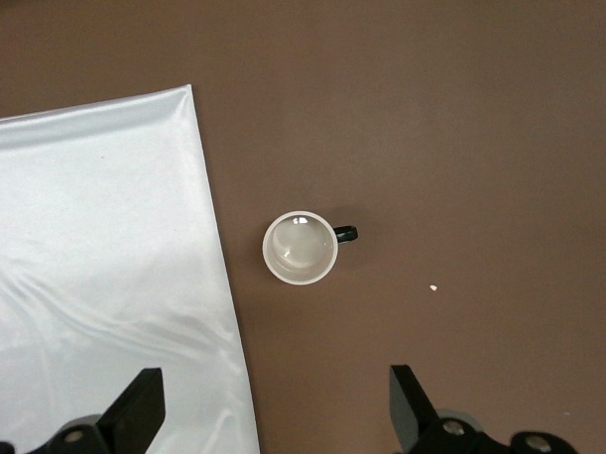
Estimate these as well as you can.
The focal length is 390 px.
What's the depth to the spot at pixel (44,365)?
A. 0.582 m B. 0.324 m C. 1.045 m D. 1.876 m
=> A
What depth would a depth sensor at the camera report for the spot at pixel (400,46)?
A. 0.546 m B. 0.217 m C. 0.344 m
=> A
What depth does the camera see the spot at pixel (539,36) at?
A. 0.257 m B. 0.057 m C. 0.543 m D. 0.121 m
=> C
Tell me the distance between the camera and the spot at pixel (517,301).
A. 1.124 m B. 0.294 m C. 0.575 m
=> C
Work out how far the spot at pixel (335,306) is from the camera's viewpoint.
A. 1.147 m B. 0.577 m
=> B
